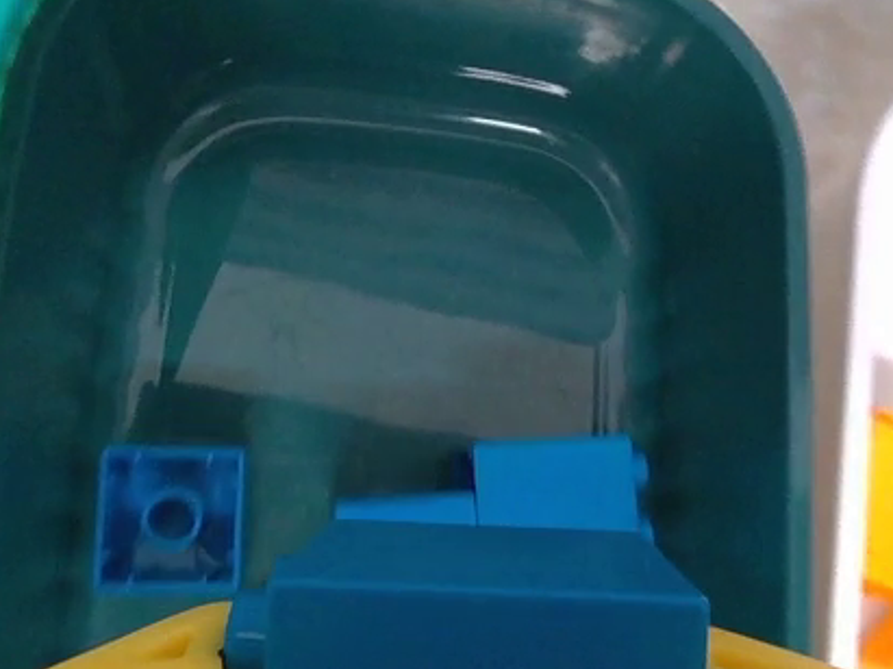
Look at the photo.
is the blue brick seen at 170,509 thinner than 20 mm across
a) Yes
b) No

b

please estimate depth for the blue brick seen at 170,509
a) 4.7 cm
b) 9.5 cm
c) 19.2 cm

c

